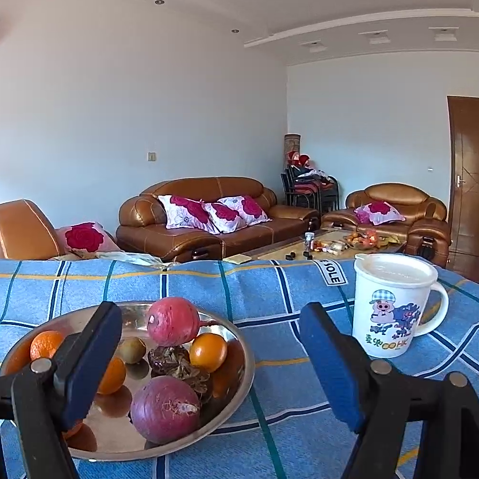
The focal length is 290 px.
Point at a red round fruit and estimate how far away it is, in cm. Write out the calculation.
Position in the image: (172, 322)
Opposite edges: (145, 326), (199, 317)
Span in the image = sqrt((199 - 145)^2 + (326 - 317)^2) = 55 px
Actual span: about 5.1 cm
Depth = focal length * actual span / span in the image = 290 * 5.1 / 55 = 26.9 cm
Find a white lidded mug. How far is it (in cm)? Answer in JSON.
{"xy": [392, 304], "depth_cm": 24.1}
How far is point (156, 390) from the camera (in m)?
0.175
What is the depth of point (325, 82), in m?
3.935
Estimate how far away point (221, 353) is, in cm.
25.6
